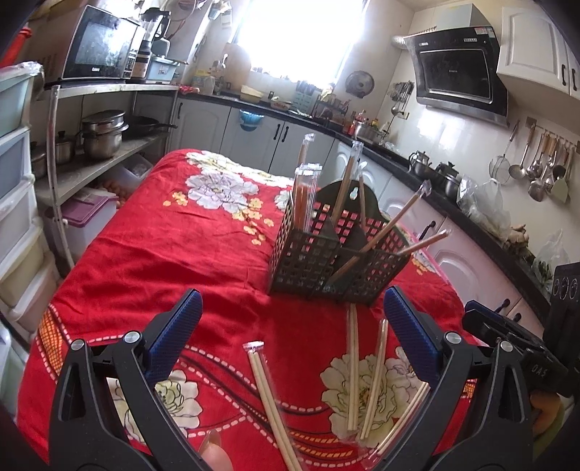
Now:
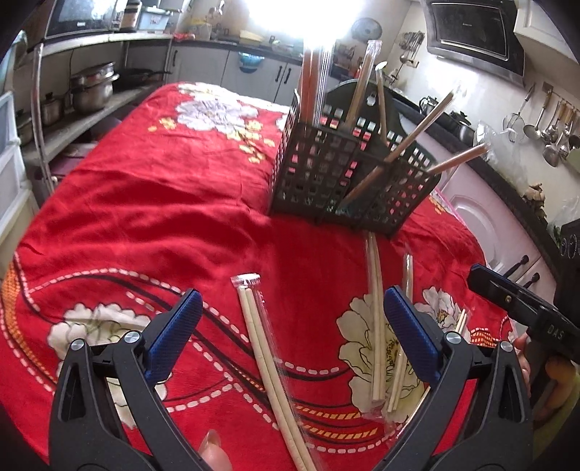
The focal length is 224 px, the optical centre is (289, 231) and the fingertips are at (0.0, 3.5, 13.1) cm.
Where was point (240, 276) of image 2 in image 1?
[249, 343]
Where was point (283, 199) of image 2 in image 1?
[281, 282]
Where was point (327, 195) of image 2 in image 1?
[315, 279]
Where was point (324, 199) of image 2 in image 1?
[313, 281]
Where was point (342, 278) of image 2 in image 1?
[326, 342]
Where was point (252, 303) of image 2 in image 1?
[258, 362]
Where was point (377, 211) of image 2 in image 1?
[357, 287]
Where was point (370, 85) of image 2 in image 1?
[353, 182]
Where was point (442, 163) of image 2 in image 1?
[411, 246]
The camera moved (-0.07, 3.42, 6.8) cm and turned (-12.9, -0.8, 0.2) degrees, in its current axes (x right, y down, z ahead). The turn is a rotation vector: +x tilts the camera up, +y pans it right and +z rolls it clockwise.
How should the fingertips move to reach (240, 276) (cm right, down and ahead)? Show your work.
Match in image 1: (249, 343)
Lens distortion: too large to triangulate
Estimated depth: about 17.4 cm
Right of the camera: about -3.9 cm
Down from the camera: about 3.7 cm
Offset = (right, down, depth) - fingertips = (-3.9, 3.7, 17.4) - (0.0, 3.5, 13.1) = (-3.9, 0.2, 4.3) cm
Between the fingers? no
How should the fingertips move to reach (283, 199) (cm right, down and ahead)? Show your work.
Match in image 1: (281, 282)
Lens distortion: small
Corrected for the turn = (281, 282) rotated by (12.9, 0.8, -0.2) degrees = (284, 231)
Parallax in y = 231 - 199 = 32 px
Pixels from centre = 231 - 231 = 0 px
Depth = (focal length * move down - pixels from centre * move ahead) / parallax = (224 * 3.42 - 0 * 6.8) / 32 = (766.08 - 0) / 32 = 766.08 / 32 = 23.9 cm
Right of the camera = (x - centre x) * depth / focal length = (283 - 289) * 23.9 / 224 = -0.6 cm
Down from the camera = (y - centre y) * depth / focal length = (199 - 231) * 23.9 / 224 = -3.4 cm
Offset = (right, down, depth) - fingertips = (-0.6, -3.4, 23.9) - (0.0, 3.5, 13.1) = (-0.6, -6.9, 10.8) cm
Between the fingers? no
